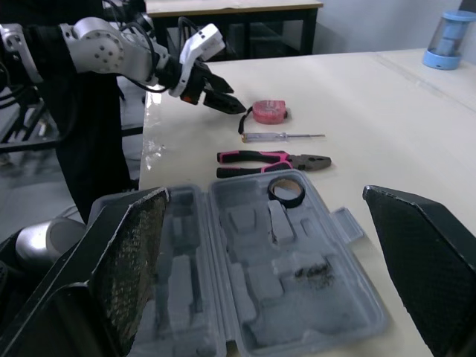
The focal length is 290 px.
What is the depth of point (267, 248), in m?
0.28
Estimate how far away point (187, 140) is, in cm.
44.9
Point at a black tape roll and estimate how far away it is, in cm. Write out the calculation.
Position in the image: (288, 184)
Edge pixels: (269, 183), (302, 199)
Size in pixels = √((302 - 269)² + (199 - 183)²) = 37 px
Physical size ≈ 4.4 cm
Depth = focal length · physical size / size in pixels = 290 · 4.4 / 37 = 34.5 cm
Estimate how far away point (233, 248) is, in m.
0.28
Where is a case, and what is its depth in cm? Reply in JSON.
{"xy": [278, 286], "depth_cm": 25.1}
